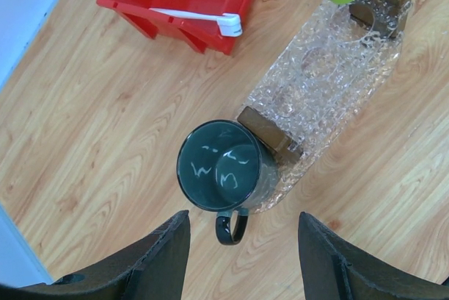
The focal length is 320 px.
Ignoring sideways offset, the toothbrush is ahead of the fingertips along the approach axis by 28.4 cm.
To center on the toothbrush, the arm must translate left.
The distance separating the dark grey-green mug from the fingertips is 24.8 cm.
